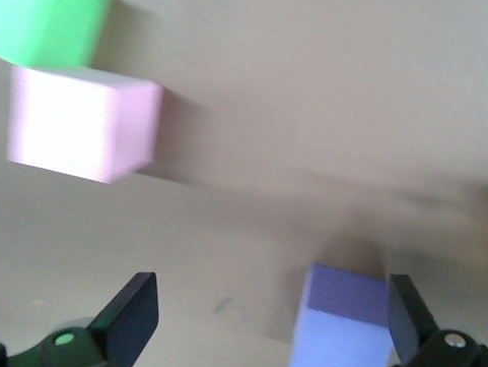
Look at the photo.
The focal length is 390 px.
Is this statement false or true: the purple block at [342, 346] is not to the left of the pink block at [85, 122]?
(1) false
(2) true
2
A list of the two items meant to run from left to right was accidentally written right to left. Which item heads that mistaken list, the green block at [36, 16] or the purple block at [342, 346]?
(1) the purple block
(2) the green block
1
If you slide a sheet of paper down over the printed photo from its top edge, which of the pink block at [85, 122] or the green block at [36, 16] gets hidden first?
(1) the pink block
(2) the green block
2
